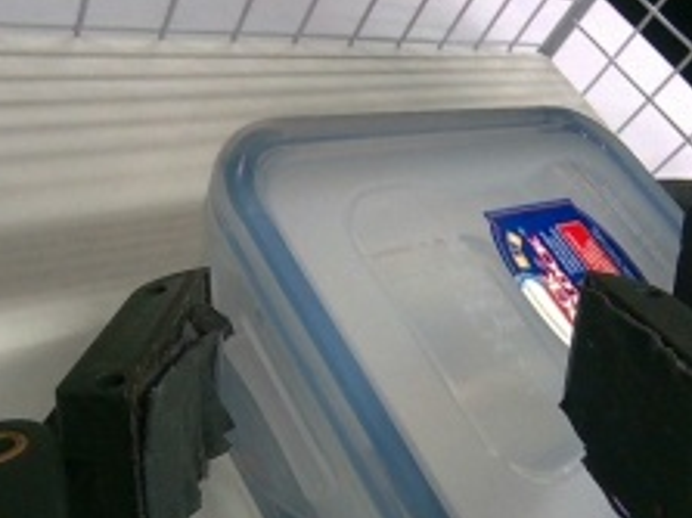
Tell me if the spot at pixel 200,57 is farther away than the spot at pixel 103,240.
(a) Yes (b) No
a
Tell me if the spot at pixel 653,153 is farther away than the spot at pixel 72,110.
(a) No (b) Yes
b
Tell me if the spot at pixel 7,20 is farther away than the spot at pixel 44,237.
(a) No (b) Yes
b
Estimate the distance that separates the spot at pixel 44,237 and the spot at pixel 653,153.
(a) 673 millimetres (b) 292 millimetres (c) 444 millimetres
b
